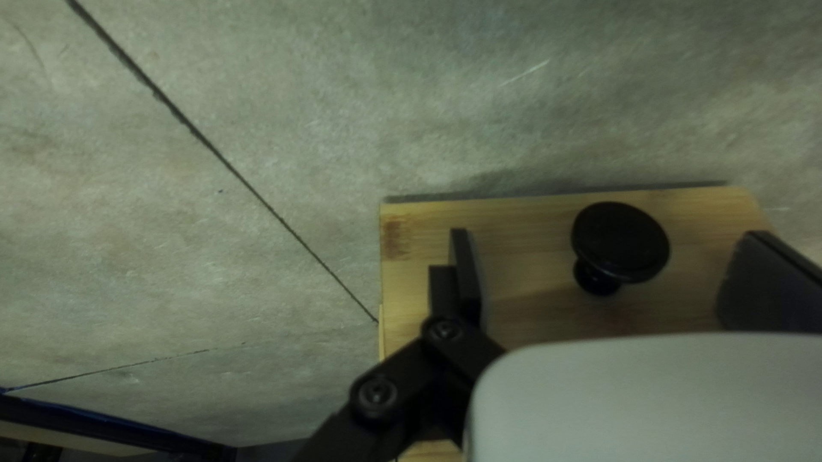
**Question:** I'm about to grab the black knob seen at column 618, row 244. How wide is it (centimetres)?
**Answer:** Best guess: 3.1 centimetres.

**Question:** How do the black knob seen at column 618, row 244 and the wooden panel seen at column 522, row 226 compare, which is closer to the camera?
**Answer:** Should be the black knob.

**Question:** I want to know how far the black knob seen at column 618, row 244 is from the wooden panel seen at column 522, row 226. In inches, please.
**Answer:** It comes to 1.6 inches.

